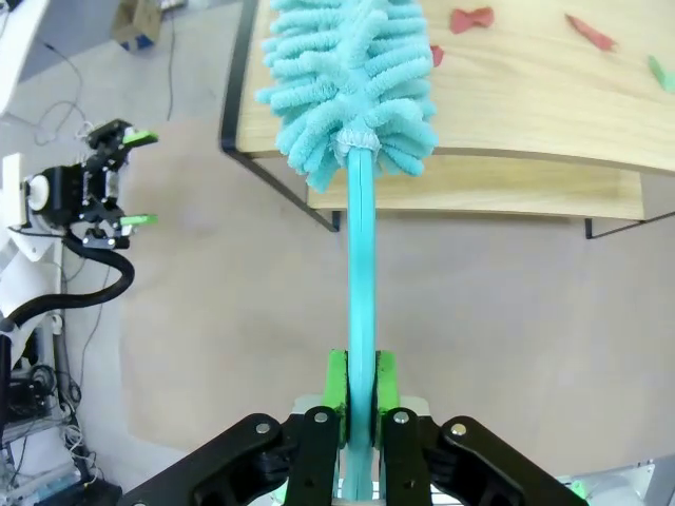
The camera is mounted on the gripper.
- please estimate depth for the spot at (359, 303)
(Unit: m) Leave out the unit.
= 0.128
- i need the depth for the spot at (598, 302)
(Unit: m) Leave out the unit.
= 0.492
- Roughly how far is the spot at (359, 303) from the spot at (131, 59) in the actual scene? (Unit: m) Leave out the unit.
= 2.275
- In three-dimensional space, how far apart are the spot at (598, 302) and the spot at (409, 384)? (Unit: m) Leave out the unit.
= 0.325
